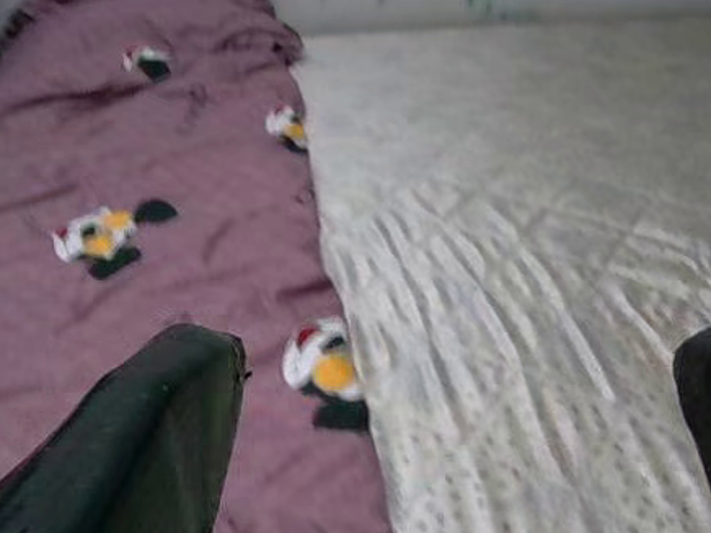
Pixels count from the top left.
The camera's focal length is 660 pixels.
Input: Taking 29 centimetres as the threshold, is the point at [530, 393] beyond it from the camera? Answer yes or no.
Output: yes
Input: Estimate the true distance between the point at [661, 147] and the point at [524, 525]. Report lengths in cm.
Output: 63.9 centimetres
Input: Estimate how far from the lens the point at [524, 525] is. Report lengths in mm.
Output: 442 millimetres
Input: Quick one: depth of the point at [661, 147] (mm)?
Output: 888 millimetres
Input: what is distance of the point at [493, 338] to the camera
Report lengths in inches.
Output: 23.6 inches
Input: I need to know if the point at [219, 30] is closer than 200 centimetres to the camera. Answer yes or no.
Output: yes
